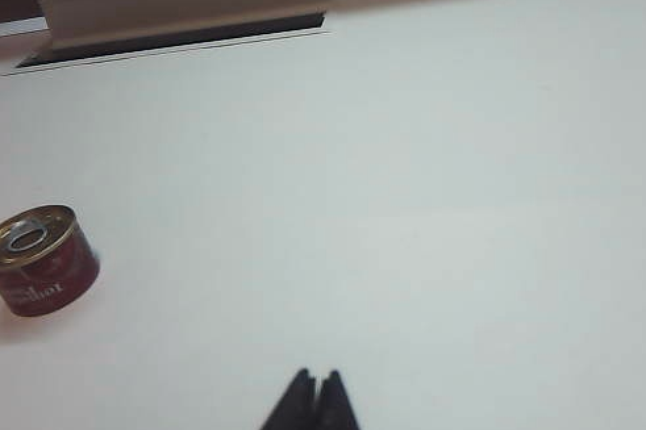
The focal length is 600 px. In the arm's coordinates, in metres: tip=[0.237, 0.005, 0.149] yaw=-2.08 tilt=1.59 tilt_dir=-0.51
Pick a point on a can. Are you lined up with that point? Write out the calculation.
Can: at (36, 257)
Where the gripper would land if it went straight down: below the picture
Gap right in the picture: about -0.192 m
Gap up in the picture: about 0.182 m
Picture right, in the arm's axes = (cos(yaw), sin(yaw)) = (cos(-2.08), sin(-2.08)) = (-0.487, -0.873)
Picture up, in the arm's axes = (-sin(yaw), cos(yaw)) = (0.873, -0.487)
Move = gap right * picture right + gap up * picture up = -0.192 * (-0.487, -0.873) + 0.182 * (0.873, -0.487) = (0.252, 0.079) m
New position = tip + move = (0.237, 0.005) + (0.252, 0.079) = (0.489, 0.084) m
Distance to move = sqrt(0.252^2 + 0.079^2) = 0.264 m
Lined up (within 0.02 m)? 0.264 >= 0.02, so no
